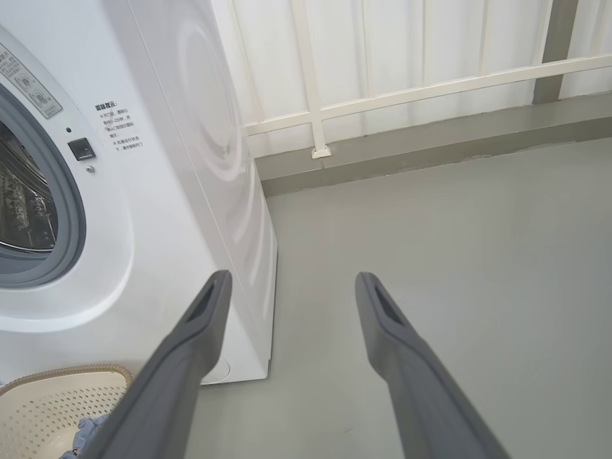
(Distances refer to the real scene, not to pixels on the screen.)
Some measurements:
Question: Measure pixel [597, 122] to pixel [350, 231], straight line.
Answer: 88.3 cm

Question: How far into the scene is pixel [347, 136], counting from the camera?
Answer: 124.7 cm

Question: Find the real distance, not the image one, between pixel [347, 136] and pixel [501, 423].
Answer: 103.3 cm

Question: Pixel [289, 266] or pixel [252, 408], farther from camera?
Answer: pixel [289, 266]

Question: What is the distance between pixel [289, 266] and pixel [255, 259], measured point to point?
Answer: 22.0 cm

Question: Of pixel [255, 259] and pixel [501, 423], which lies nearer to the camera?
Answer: pixel [501, 423]

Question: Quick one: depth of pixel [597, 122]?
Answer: 101.1 cm

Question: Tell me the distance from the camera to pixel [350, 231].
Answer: 87.9 cm

